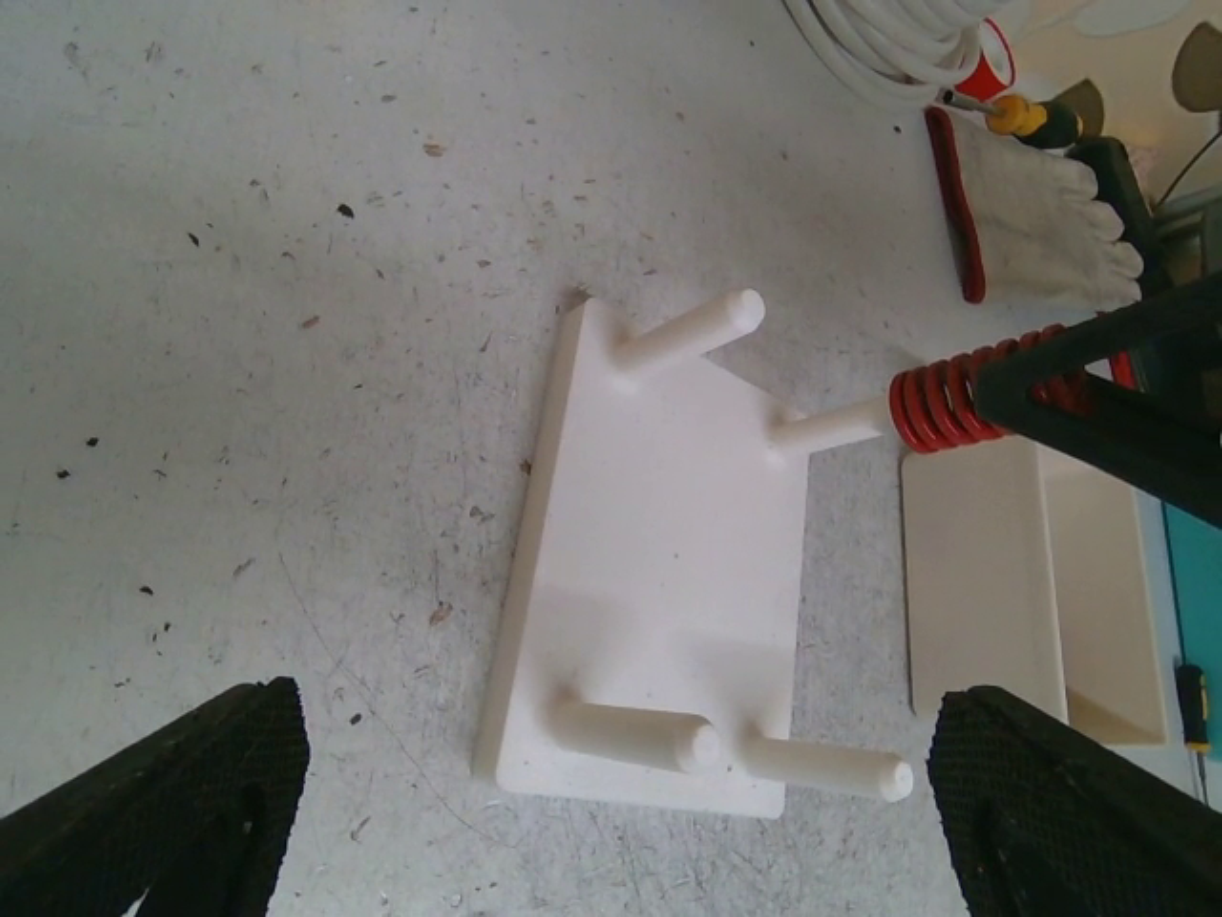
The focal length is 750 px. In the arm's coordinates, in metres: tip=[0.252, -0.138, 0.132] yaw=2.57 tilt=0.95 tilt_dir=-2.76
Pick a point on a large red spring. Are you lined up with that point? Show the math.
Large red spring: at (930, 396)
Spot straight below the gripper: (326, 705)
Offset right in the image ≈ 0.140 m
Offset up in the image ≈ 0.088 m
Image right, in the arm's axes = (cos(yaw), sin(yaw)) = (cos(2.57), sin(2.57)) = (-0.841, 0.541)
Image up, in the arm's axes = (-sin(yaw), cos(yaw)) = (-0.541, -0.841)
Move = offset right · image right + offset up · image up = 0.140 · (-0.841, 0.541) + 0.088 · (-0.541, -0.841) = (-0.165, 0.002) m
New position = tip + move = (0.252, -0.138) + (-0.165, 0.002) = (0.087, -0.136) m
Distance to move = √((-0.165)² + 0.002²) = 0.165 m
Lined up (within 0.02 m)? 0.165 ≥ 0.02, so no
